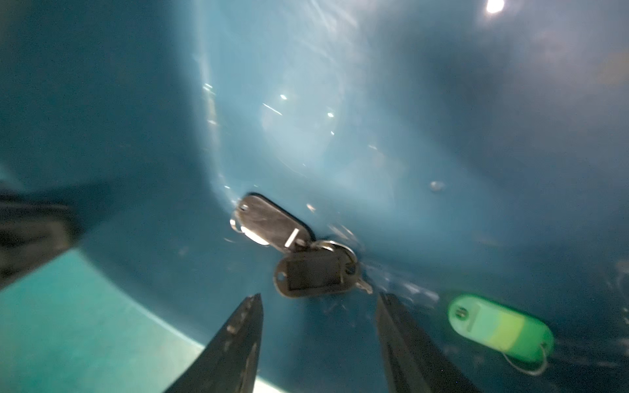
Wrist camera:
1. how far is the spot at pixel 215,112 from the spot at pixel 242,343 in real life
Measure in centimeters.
9.4
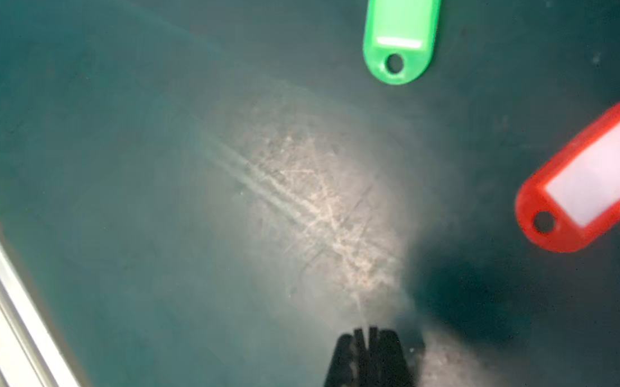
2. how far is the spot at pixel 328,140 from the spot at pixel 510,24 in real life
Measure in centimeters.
6.6
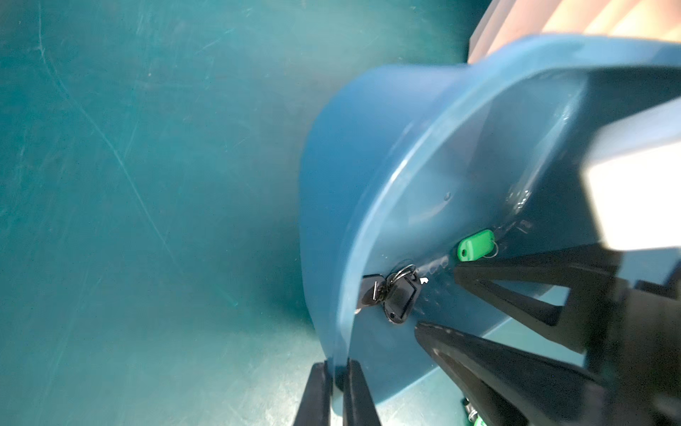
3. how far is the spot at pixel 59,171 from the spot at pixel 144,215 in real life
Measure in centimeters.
5.3
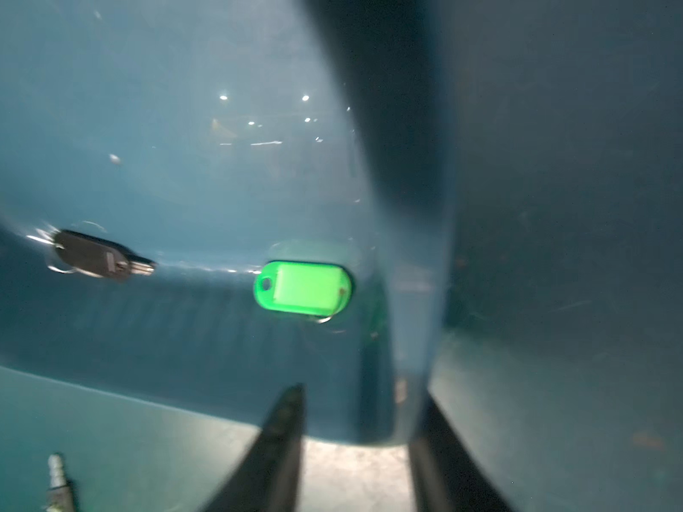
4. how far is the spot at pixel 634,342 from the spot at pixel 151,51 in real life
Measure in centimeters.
20.9
